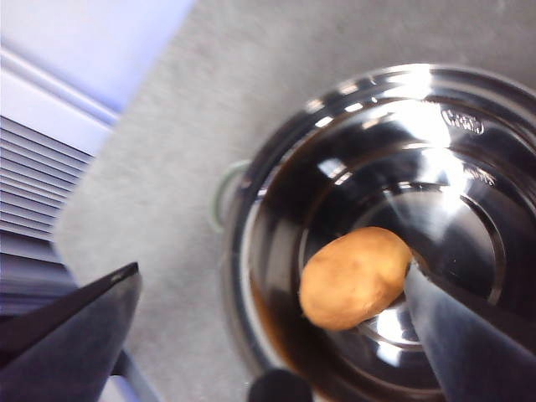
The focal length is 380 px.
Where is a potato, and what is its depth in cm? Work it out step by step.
Pixel: (355, 277)
Edge pixels: (300, 305), (410, 250)
Span in the image = √((410 − 300)² + (305 − 250)²) = 123 px
Actual span ≈ 8.9 cm
Depth = focal length × actual span ÷ span in the image = 380 × 8.9 ÷ 123 = 27.5 cm
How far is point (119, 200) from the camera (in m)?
0.595
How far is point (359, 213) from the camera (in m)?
0.343
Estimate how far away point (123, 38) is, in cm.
119.4
